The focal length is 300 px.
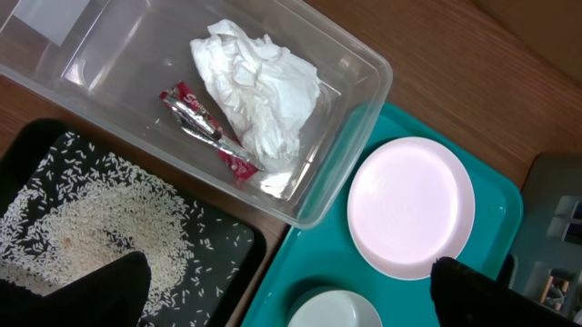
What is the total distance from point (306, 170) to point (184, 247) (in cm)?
17.3

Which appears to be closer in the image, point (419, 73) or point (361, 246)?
point (361, 246)

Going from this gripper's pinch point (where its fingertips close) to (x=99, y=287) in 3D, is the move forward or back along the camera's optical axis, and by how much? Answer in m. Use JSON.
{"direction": "back", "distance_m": 0.024}

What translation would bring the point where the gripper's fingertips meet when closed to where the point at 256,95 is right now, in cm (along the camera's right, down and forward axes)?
(-3.7, -10.7, 22.1)

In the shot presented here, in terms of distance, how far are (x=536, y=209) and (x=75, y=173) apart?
59.2 cm

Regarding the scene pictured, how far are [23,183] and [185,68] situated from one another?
211 mm

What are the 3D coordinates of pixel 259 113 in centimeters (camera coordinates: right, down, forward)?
(-3.5, -5.5, 31.5)

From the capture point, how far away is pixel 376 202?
0.390 m

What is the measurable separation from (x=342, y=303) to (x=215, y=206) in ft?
0.666

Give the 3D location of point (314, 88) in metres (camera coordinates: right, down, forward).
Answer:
(0.026, -0.091, 0.356)

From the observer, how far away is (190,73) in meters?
0.343

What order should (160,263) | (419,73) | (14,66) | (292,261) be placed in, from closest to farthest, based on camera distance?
(14,66)
(160,263)
(292,261)
(419,73)

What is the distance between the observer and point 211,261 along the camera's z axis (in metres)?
0.349

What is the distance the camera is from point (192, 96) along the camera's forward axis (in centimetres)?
32.3

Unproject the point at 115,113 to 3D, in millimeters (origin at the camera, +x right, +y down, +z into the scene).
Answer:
(-198, -57, 326)

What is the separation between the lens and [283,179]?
1.213ft

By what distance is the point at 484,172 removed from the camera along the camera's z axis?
42.2cm

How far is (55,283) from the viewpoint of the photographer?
31.5 centimetres

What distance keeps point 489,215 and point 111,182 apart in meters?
0.506

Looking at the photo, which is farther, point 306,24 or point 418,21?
point 418,21

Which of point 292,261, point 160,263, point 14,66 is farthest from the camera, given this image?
point 292,261

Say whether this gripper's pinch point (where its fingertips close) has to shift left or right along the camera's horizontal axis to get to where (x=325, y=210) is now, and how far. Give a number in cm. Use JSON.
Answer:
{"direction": "right", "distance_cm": 3.1}

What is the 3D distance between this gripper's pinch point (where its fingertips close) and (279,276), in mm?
291

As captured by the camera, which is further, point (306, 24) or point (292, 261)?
point (292, 261)

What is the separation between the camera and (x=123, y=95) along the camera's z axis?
32.9cm

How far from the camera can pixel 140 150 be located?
0.335m

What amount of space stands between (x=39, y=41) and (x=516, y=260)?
0.616 metres
